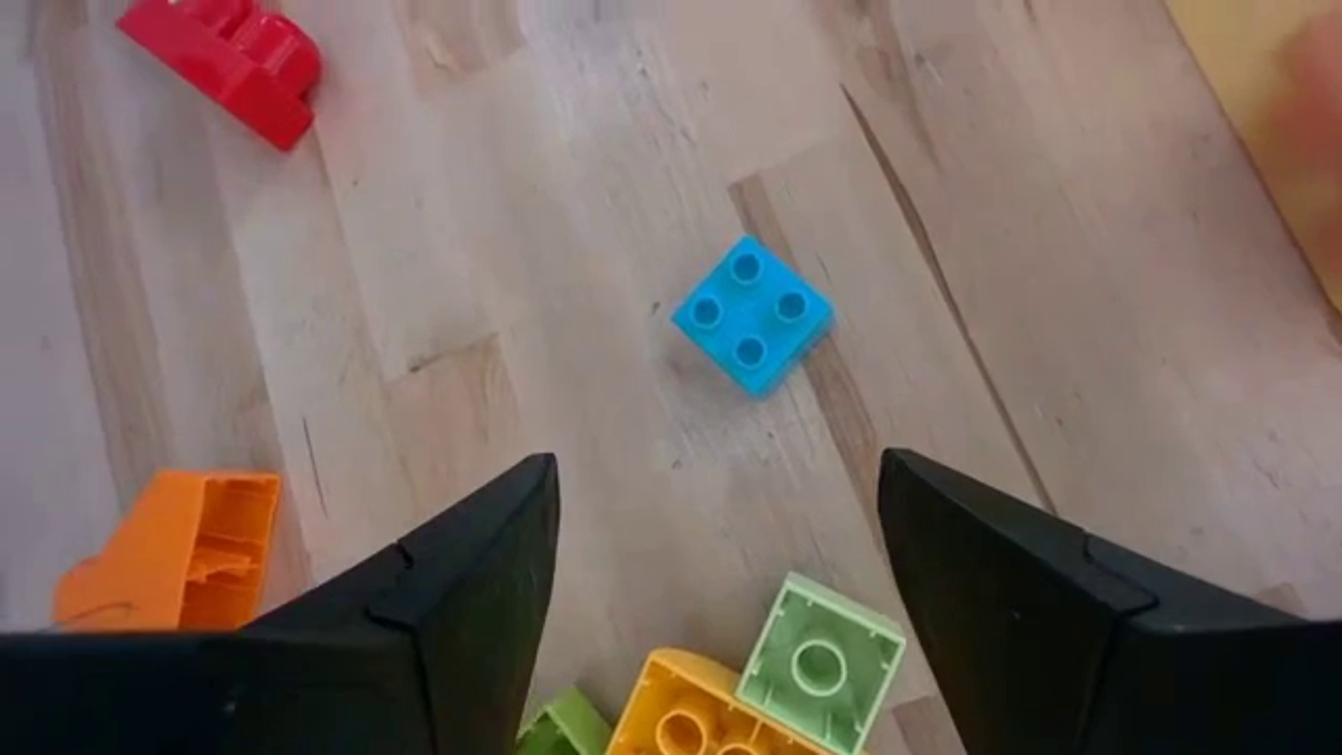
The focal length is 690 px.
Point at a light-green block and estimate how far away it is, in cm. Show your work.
Position in the image: (820, 661)
Opposite edges: (760, 637), (883, 694)
Size in the image = √((883 - 760)² + (694 - 637)²) = 136 px
True size ≈ 3.2 cm
Distance = focal length × true size / size in the image = 690 × 3.2 / 136 = 16.2 cm
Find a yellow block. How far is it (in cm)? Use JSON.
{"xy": [693, 720], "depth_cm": 17.7}
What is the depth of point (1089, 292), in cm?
18.3
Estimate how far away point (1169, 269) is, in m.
0.179
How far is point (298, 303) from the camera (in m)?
0.248
